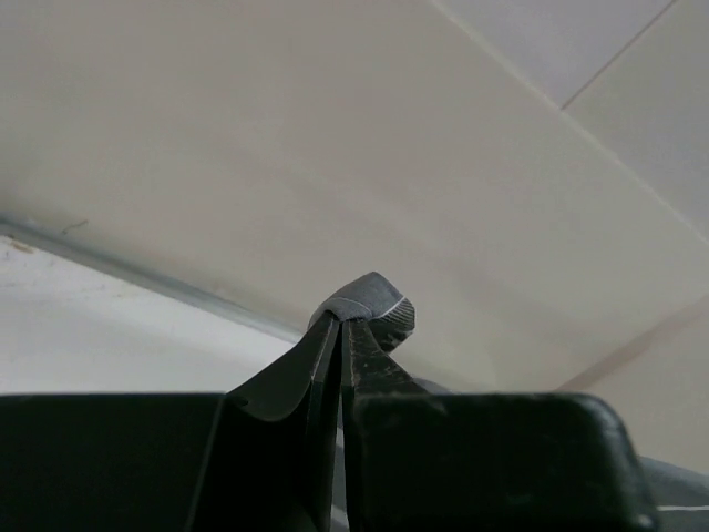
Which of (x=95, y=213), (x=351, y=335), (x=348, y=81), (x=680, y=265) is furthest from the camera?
(x=680, y=265)

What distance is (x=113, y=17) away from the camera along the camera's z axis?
18.45 inches

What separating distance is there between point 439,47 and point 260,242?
14.94 inches

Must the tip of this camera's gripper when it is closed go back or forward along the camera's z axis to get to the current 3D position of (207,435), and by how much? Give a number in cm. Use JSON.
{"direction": "back", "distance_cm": 11.4}

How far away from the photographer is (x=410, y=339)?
2.866 ft

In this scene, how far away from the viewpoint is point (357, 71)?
0.511m

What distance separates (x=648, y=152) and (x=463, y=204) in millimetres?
260

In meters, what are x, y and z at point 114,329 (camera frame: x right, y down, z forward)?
(-0.344, 0.081, 0.609)

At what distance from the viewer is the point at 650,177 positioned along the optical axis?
2.048 ft

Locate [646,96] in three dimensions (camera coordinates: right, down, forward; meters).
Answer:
(0.365, -0.221, 0.542)

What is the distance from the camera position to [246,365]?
0.691 meters

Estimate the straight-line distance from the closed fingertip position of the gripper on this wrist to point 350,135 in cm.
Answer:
46.2

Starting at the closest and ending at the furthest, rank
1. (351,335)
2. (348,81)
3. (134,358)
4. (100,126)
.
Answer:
1. (351,335)
2. (348,81)
3. (100,126)
4. (134,358)

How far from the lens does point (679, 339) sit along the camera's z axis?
85.2 centimetres

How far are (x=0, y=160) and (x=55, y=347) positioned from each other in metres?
0.270

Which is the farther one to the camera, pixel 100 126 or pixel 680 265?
pixel 680 265

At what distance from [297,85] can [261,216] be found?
20.8cm

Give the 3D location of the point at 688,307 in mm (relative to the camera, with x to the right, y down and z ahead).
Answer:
(639, 68, 828)

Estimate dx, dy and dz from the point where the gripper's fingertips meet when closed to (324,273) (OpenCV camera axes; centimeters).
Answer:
(-5.1, -1.5, 59.0)

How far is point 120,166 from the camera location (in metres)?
0.594

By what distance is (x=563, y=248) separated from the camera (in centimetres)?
71.3

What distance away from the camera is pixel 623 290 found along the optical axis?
2.586 feet

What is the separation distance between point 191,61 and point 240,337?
0.415m

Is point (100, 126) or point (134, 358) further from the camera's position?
point (134, 358)

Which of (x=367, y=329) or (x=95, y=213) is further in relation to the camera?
(x=95, y=213)

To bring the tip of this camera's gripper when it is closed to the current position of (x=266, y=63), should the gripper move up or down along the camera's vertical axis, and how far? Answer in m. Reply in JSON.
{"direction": "up", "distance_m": 0.260}

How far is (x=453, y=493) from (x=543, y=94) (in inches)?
23.66
